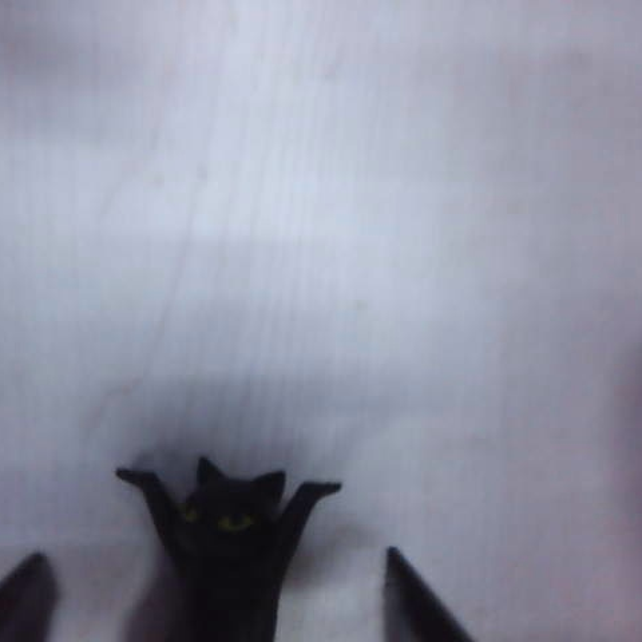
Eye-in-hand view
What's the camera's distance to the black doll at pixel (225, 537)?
Roughly 4in.
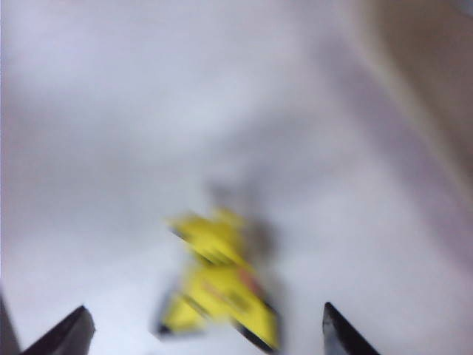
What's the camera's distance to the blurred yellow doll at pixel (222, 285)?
Roughly 6in.
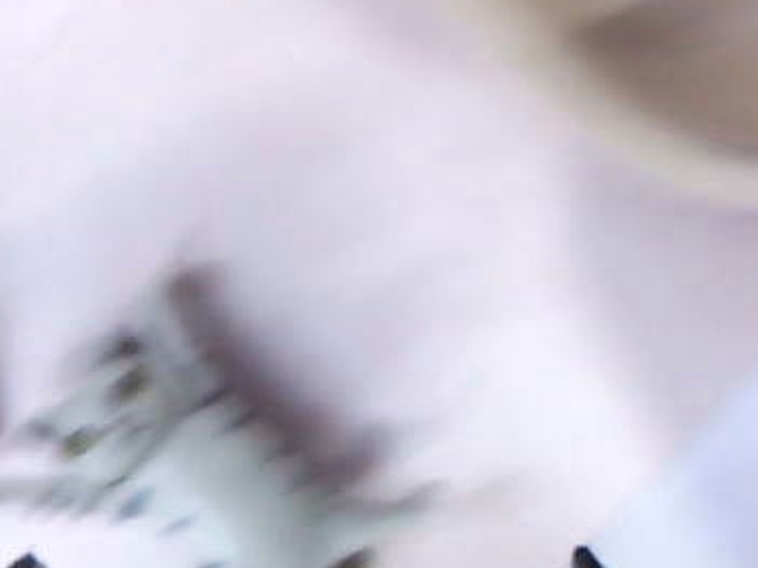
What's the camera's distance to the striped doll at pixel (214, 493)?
Roughly 6in.
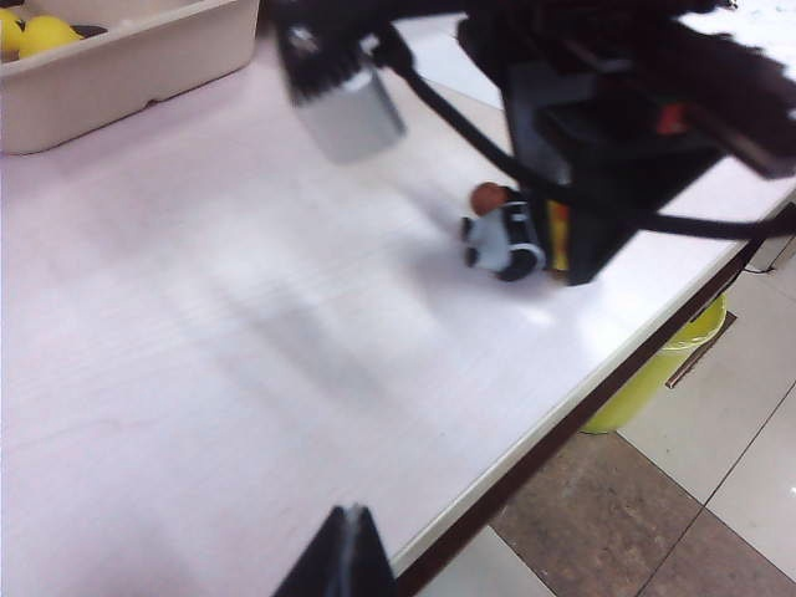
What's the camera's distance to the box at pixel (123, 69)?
Roughly 10in.
